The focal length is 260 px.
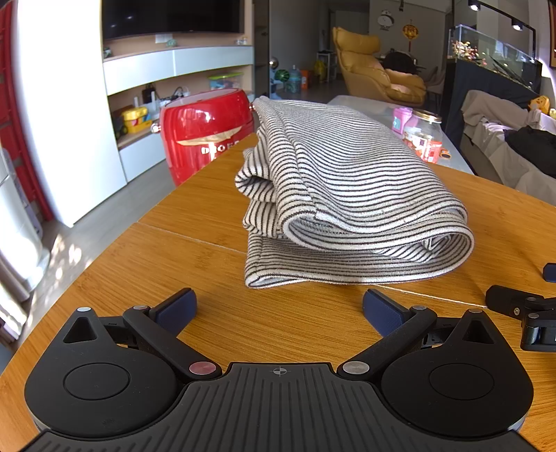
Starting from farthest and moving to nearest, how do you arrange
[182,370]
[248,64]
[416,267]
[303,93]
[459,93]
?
[303,93], [248,64], [459,93], [416,267], [182,370]

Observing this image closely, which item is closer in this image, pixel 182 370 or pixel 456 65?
pixel 182 370

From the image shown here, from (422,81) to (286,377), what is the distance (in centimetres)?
268.9

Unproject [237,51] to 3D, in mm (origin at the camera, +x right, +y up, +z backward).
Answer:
(-378, 1638, -1962)

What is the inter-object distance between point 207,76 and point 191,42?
0.486 meters

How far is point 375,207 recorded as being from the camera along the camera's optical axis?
0.158 metres

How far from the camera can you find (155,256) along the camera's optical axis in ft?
0.617

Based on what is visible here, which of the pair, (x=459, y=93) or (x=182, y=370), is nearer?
(x=182, y=370)

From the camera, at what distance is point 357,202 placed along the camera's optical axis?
0.524 feet

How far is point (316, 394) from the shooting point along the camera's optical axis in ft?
0.175

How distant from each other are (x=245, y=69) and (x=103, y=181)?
1.839m

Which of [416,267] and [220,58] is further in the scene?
[220,58]

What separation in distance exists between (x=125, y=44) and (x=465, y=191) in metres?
1.807

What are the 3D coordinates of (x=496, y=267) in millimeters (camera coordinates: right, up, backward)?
(195, -33, -172)

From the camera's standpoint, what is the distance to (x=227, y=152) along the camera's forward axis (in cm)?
35.1

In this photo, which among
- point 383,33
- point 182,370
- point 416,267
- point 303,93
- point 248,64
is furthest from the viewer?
point 383,33

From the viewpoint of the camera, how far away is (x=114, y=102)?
1.303m

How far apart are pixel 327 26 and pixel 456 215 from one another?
6447 millimetres

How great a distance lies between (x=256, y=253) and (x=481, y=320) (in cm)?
13.7

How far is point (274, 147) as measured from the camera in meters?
0.160

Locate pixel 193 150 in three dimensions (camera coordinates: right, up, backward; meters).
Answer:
(-0.202, 0.189, -0.578)

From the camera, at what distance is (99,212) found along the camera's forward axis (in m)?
1.155

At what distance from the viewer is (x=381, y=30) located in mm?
4097
